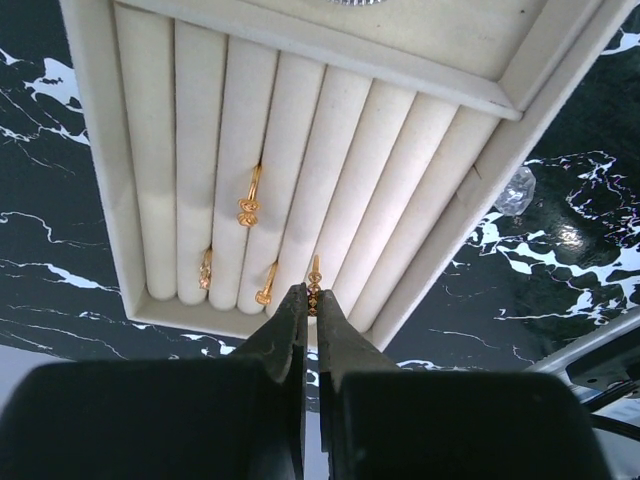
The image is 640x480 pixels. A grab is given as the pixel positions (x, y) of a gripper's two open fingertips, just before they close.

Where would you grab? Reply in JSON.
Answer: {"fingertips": [[213, 193], [287, 199]]}

